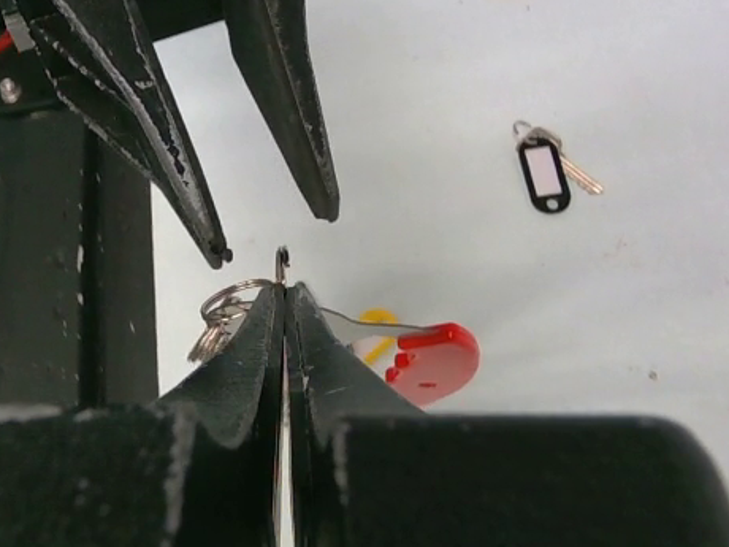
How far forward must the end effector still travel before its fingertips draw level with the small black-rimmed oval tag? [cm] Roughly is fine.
16 cm.
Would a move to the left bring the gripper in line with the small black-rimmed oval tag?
No.
